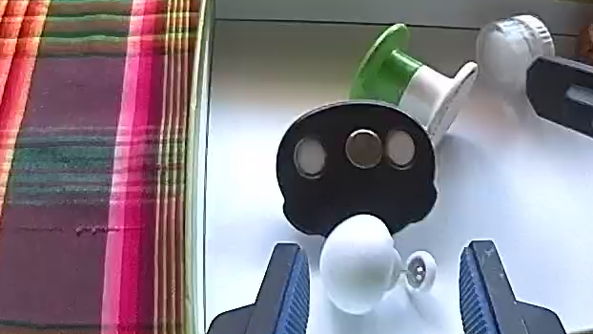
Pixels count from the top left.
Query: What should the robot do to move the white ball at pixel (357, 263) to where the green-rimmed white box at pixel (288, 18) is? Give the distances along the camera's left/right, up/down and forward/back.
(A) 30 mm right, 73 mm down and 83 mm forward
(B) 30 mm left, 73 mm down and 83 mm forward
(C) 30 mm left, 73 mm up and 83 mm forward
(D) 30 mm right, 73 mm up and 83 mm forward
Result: (C)
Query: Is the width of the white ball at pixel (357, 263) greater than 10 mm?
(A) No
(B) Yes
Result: (B)
